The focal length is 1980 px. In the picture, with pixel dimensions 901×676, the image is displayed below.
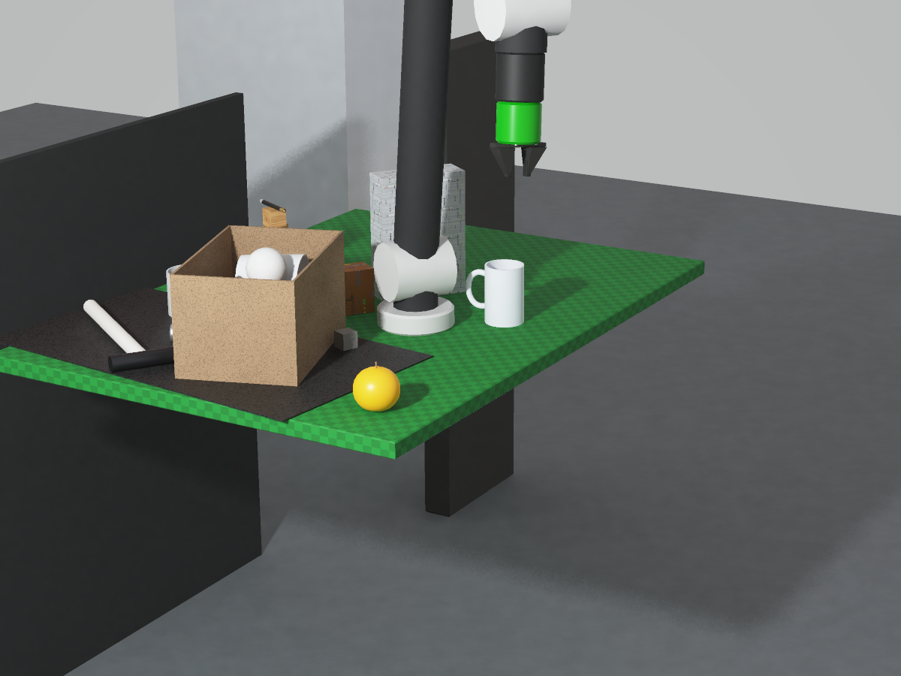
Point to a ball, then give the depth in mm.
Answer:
[266, 264], 3187 mm

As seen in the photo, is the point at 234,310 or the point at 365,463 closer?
the point at 234,310

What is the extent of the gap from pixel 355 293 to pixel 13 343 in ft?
1.916

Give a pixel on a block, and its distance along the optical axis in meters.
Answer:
(345,339), 3.244 meters

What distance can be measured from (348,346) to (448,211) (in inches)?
15.04

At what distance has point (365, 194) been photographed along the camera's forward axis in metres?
5.571

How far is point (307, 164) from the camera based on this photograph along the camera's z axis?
18.174 ft

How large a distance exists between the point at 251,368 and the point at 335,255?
0.280 m

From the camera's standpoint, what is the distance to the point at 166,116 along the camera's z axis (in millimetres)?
4006

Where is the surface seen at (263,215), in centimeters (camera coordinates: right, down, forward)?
(-33.2, -21.7, 352.7)

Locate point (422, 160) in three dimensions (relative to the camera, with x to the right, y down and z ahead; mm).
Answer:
(-46, -289, 3231)

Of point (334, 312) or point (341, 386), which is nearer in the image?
point (341, 386)

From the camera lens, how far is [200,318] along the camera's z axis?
3084mm

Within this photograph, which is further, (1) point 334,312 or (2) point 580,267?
(2) point 580,267

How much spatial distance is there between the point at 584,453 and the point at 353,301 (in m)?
1.817

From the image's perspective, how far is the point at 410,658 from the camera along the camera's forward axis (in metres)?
4.066

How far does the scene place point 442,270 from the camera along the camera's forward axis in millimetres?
3322

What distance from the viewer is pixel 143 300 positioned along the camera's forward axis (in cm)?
352.2

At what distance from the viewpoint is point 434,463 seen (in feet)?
15.497
